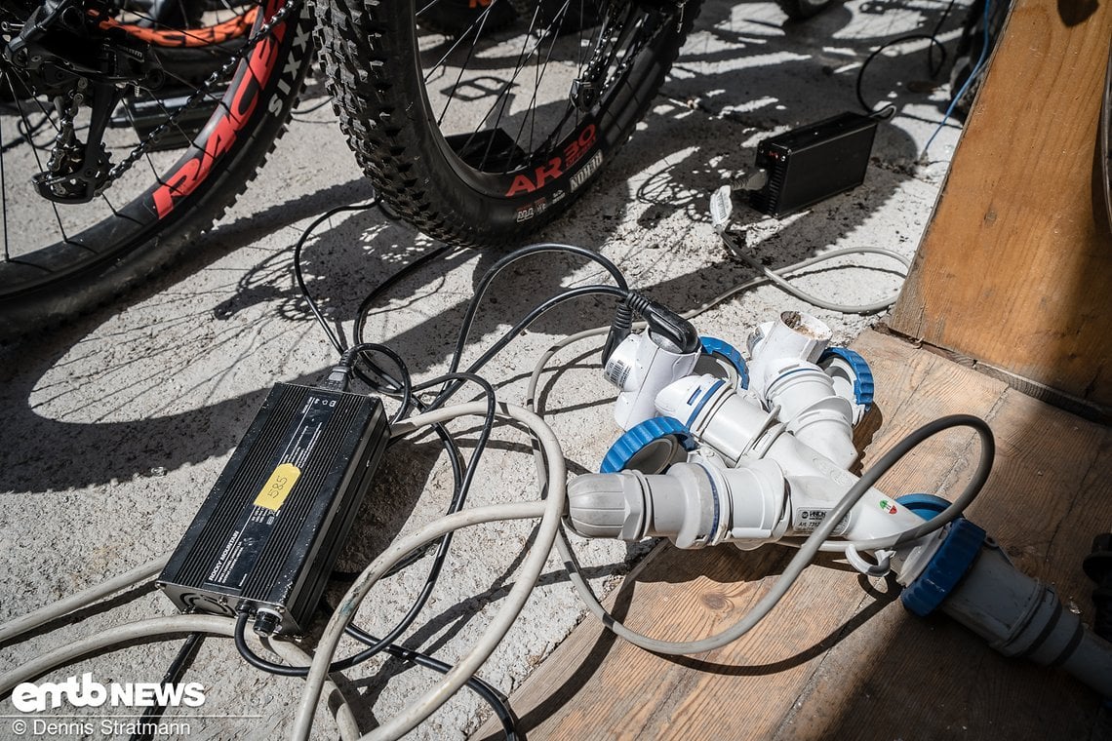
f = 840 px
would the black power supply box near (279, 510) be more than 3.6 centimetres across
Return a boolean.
true

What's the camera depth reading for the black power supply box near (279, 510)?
51.9 centimetres

